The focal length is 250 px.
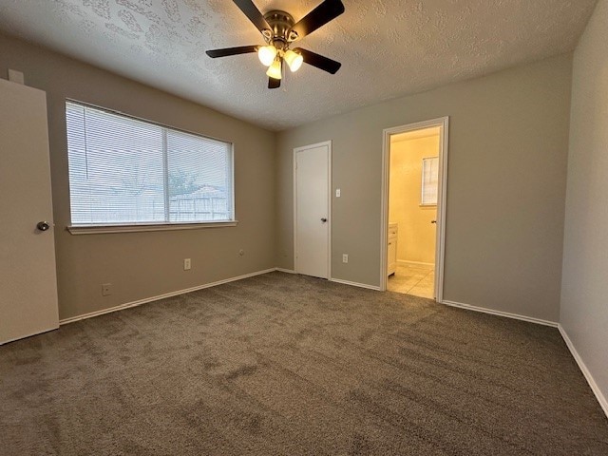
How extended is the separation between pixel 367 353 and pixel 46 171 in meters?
3.04

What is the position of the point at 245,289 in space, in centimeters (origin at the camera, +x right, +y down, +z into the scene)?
(-80, 84, 345)

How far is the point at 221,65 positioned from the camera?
2371mm

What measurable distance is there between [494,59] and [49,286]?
4410mm

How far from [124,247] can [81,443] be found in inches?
79.0

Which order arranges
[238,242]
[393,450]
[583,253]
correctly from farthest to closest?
1. [238,242]
2. [583,253]
3. [393,450]

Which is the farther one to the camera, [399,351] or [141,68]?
[141,68]

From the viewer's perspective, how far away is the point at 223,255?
376 centimetres

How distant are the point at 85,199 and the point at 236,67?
1.96m

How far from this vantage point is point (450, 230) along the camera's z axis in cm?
283

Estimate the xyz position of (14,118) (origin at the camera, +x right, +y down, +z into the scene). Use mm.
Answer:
(-2288, -868, 1991)

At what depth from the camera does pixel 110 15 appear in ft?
5.90

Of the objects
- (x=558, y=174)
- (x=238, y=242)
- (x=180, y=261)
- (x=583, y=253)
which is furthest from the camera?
(x=238, y=242)

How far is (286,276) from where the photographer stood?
412 centimetres

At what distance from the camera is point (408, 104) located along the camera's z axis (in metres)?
3.05

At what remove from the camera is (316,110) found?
3490mm

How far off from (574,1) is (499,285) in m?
2.27

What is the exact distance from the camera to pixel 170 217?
3.18m

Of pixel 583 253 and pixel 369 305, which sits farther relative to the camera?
pixel 369 305

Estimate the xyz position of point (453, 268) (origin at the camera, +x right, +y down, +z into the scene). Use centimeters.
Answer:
(169, 45, 284)

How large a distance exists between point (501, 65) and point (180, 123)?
11.5 ft

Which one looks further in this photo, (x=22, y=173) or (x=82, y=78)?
(x=82, y=78)

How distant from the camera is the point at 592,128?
1.70m
